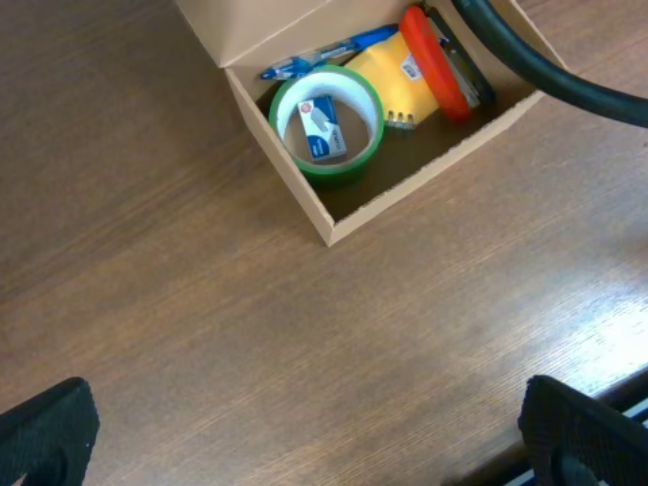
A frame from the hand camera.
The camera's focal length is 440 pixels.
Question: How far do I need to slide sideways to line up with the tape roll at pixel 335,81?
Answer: 1.7 cm to the right.

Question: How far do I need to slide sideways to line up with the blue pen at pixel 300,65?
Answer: 1.1 cm to the left.

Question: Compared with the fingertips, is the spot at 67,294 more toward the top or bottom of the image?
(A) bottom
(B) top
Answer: (B) top

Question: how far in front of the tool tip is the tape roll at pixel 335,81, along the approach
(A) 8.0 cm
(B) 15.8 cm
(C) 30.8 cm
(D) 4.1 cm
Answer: (C) 30.8 cm

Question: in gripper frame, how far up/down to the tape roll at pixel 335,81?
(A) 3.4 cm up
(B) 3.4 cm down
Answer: (A) 3.4 cm up

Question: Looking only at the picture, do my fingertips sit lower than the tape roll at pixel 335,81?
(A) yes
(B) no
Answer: (A) yes

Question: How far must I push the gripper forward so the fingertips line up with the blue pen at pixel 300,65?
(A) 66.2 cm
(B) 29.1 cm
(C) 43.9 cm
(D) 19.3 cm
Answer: (B) 29.1 cm

